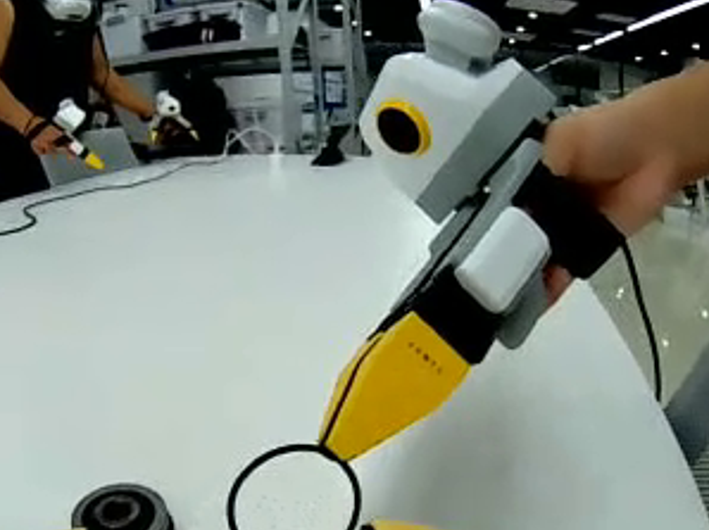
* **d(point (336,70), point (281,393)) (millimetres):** 3524
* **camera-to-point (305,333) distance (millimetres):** 385
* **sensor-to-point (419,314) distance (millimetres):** 158
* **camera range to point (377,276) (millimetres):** 513
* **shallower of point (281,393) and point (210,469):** point (210,469)
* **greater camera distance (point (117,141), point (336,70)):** point (336,70)
